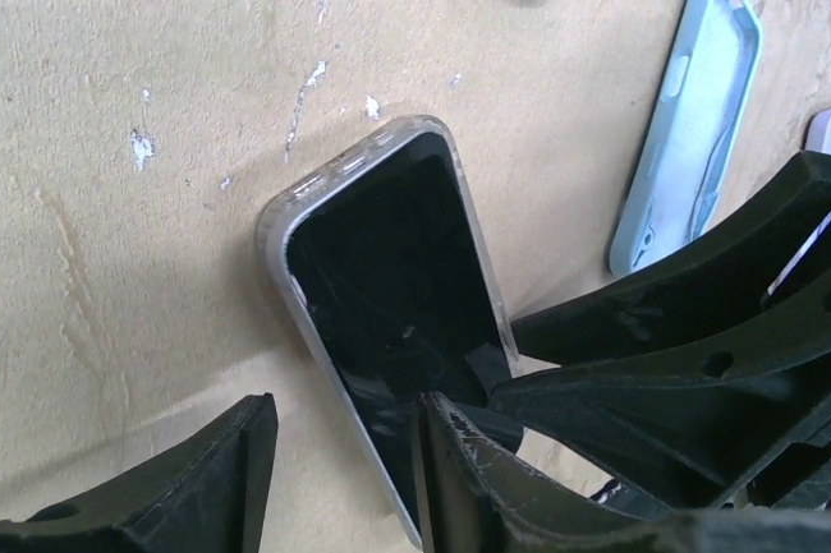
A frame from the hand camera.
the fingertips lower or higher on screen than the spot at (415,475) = higher
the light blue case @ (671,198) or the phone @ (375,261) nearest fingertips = the phone
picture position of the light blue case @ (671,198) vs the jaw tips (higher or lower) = higher
